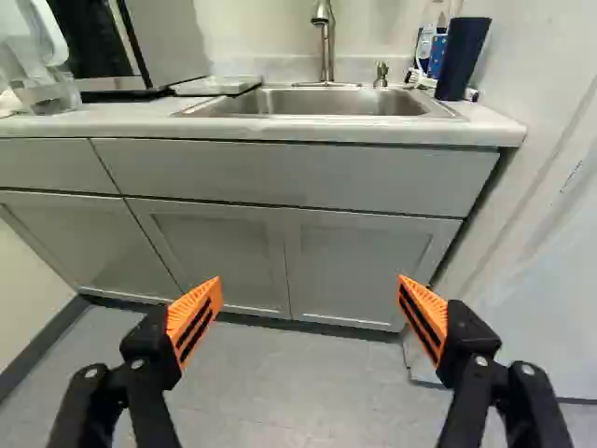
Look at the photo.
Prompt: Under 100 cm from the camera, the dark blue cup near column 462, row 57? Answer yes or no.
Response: yes

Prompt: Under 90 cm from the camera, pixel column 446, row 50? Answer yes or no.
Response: yes

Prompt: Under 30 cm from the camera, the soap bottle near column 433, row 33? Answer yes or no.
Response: no

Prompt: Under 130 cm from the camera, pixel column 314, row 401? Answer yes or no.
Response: yes

